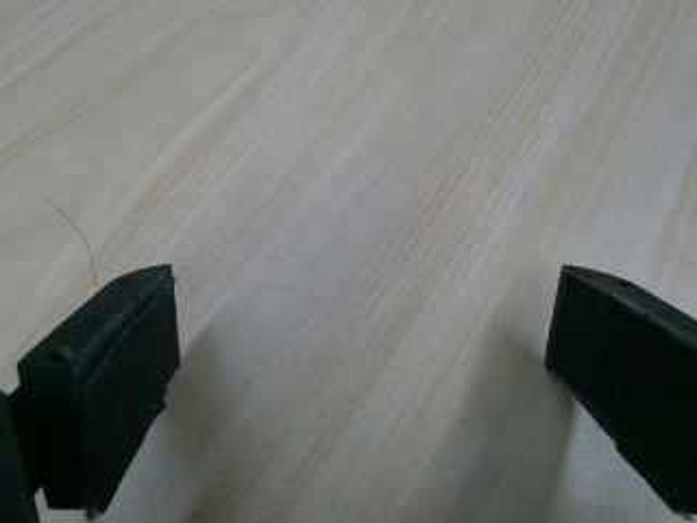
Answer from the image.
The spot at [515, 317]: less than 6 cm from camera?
No
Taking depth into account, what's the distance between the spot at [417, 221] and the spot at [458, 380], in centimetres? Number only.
4.0
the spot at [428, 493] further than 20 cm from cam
No
